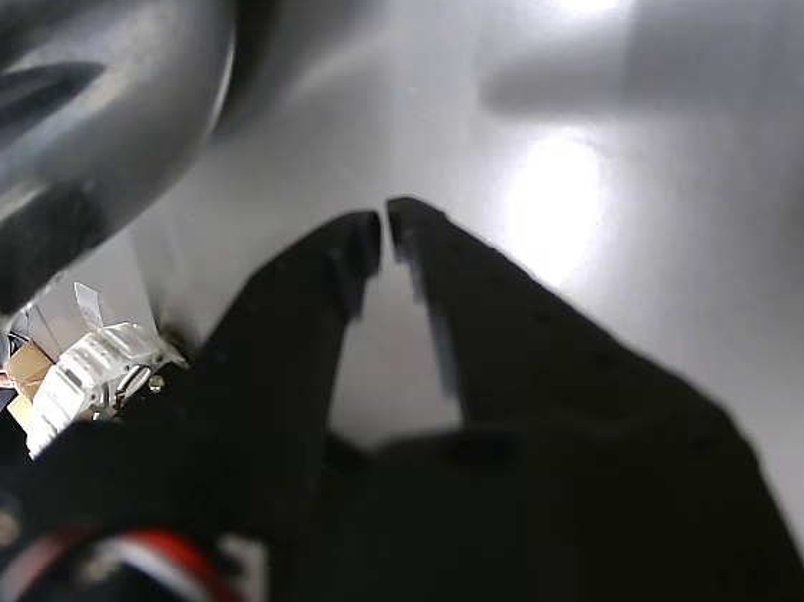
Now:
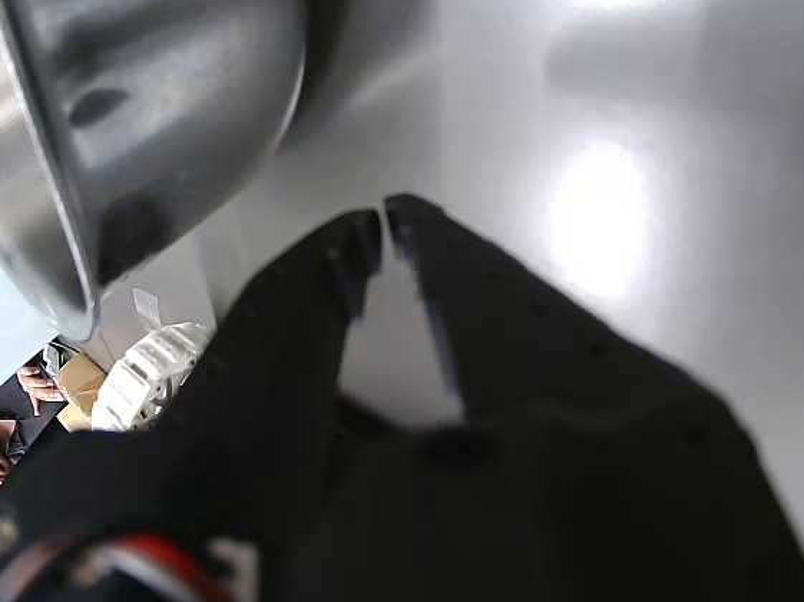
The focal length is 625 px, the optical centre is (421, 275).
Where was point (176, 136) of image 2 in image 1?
[80, 139]
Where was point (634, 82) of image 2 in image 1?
[620, 77]
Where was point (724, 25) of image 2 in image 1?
[734, 15]
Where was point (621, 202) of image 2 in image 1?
[597, 216]
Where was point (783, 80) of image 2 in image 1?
[800, 85]
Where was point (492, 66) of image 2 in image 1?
[450, 53]
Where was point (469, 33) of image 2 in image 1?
[424, 14]
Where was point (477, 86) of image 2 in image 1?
[432, 77]
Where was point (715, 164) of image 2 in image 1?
[713, 177]
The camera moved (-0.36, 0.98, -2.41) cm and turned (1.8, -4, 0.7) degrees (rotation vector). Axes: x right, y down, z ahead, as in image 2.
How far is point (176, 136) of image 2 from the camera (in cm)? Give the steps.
Same point in image 1: (80, 139)
Lens distortion: too large to triangulate
Estimated depth ~ 14.0 cm
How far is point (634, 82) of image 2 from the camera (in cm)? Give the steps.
Same point in image 1: (620, 77)
Lens distortion: too large to triangulate
Estimated depth ~ 13.9 cm
